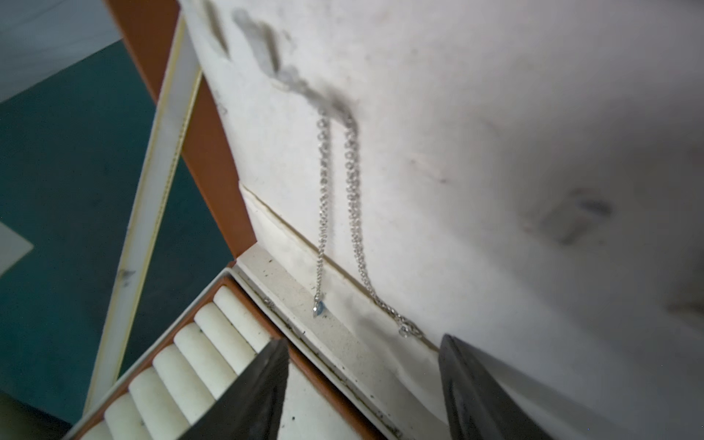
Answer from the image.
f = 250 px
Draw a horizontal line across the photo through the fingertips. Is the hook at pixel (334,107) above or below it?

above

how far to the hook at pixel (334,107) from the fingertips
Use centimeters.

~8 cm

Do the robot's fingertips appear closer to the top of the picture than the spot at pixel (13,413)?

yes

